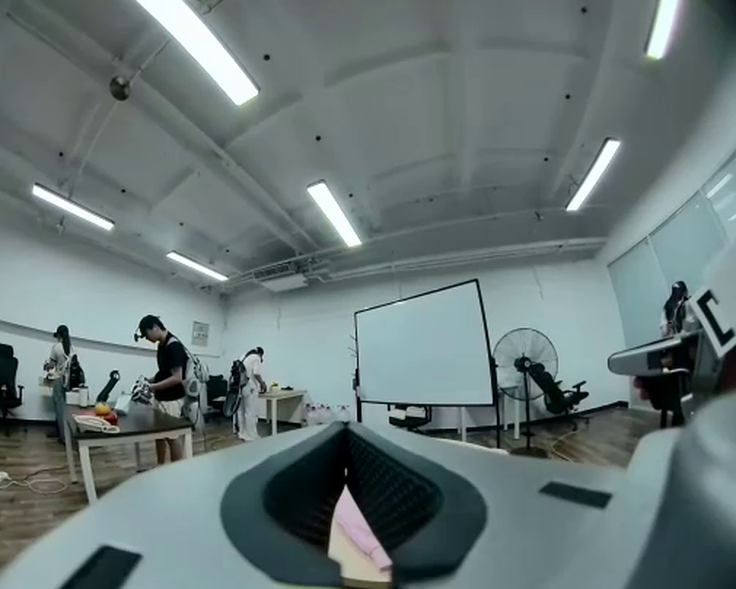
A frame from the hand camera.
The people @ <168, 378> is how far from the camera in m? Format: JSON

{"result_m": 1.37}

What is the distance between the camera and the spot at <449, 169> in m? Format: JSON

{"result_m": 3.00}

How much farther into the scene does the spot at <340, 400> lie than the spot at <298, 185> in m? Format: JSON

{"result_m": 0.71}

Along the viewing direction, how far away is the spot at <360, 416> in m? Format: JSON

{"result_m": 1.94}

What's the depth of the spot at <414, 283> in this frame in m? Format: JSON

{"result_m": 3.97}

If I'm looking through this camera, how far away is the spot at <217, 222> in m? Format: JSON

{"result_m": 3.07}

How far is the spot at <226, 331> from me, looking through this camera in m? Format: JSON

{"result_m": 4.85}

